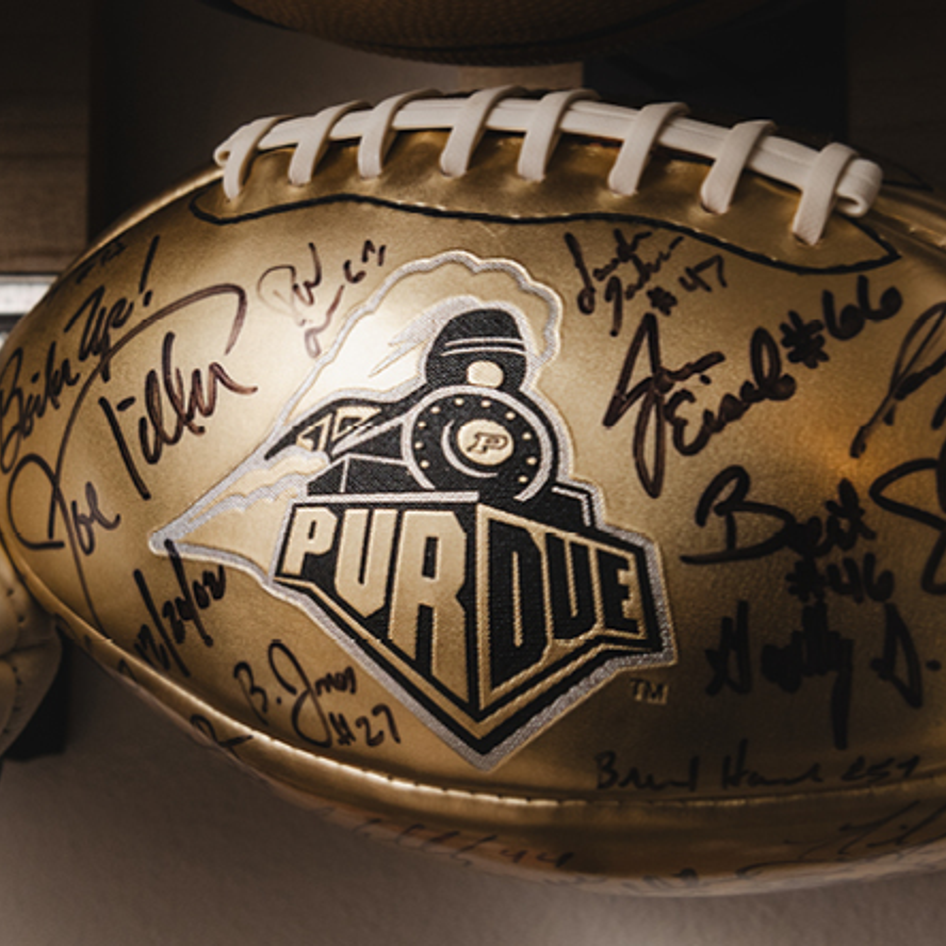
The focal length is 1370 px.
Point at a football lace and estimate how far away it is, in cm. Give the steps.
Position in the image: (572, 118)
Edge pixels: (246, 124), (878, 169)
Size in pixels = sqrt((878 - 246)^2 + (169 - 124)^2) = 634 px
True size: about 12.9 cm
Depth = focal length * true size / size in pixels = 1370 * 12.9 / 634 = 27.9 cm
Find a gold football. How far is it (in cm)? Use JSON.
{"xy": [629, 495], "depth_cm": 25.2}
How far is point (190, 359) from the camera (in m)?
0.28
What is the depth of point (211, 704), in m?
0.28
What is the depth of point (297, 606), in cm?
26.4
